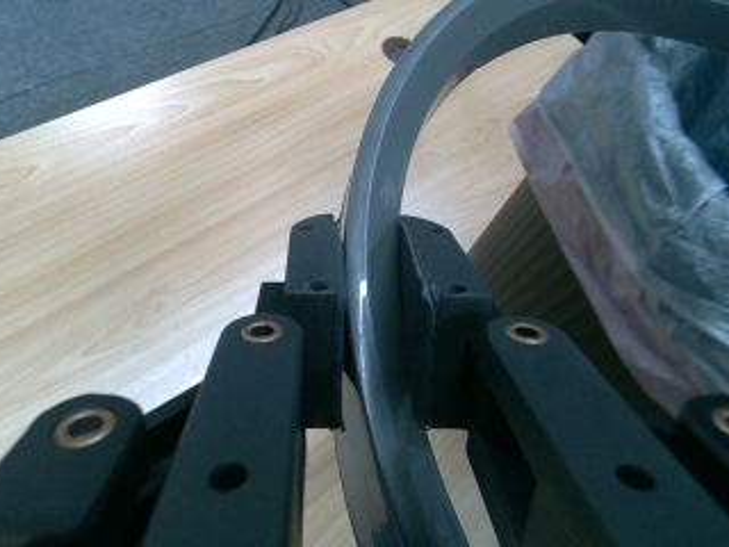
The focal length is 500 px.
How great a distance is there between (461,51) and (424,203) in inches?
13.84

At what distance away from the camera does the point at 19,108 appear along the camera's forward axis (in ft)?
3.650

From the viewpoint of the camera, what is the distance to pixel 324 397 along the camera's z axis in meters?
0.085

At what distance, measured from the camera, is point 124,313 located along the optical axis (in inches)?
14.21

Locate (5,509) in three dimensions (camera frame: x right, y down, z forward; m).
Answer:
(-0.036, 0.024, 0.048)

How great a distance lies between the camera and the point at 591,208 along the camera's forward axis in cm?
19.6

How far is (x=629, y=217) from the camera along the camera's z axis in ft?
0.584

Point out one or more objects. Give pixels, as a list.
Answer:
- grey band [370,240]

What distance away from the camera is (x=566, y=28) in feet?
0.527

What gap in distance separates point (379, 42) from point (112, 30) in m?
1.073

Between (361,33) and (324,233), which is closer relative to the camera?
(324,233)

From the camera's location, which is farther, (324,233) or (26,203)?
(26,203)

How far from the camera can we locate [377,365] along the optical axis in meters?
0.089

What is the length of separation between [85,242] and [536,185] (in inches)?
13.10

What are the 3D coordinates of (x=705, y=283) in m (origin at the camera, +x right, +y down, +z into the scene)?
(0.106, 0.003, 0.159)

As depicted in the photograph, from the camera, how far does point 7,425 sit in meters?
0.309

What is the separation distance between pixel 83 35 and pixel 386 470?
1.542 metres
